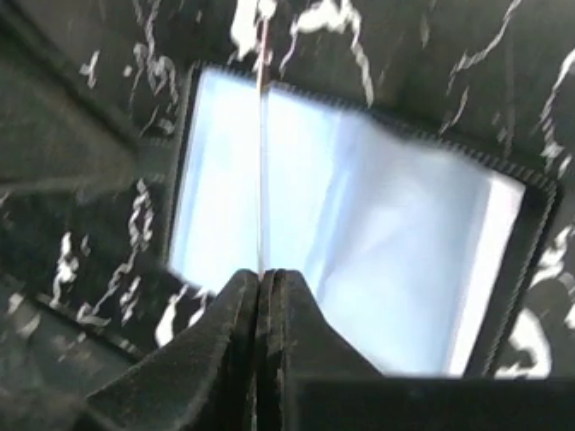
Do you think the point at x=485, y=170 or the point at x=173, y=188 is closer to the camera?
The point at x=485, y=170
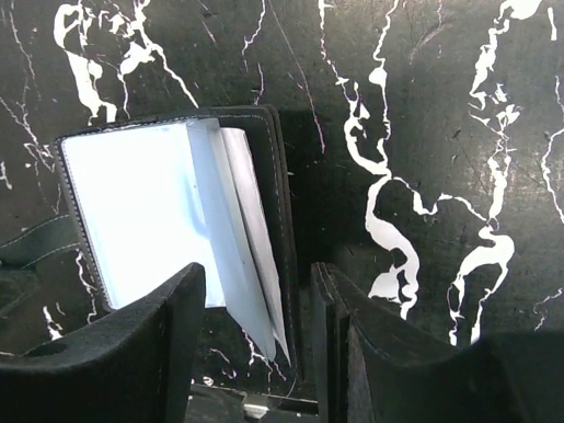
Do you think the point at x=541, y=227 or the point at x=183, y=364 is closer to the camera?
The point at x=183, y=364
